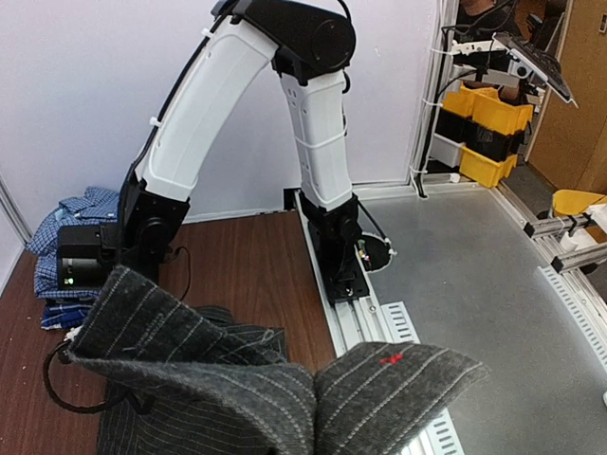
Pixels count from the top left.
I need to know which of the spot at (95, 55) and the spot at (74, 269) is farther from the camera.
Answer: The spot at (95, 55).
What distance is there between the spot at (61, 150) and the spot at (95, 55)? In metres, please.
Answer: ~0.229 m.
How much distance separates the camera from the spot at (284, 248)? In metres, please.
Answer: ~0.594 m.
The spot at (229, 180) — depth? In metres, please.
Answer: ~0.681 m.
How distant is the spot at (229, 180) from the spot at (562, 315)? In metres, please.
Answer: ~0.742 m.
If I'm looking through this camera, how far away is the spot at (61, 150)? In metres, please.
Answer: ~0.528 m.
